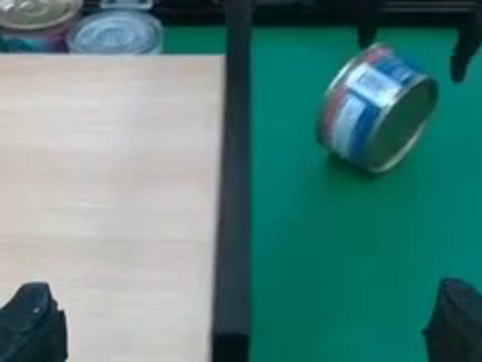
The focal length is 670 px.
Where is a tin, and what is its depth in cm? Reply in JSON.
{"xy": [121, 32], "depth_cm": 59.1}
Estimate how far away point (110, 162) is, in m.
0.28
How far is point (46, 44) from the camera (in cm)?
58.4
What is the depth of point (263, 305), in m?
0.41
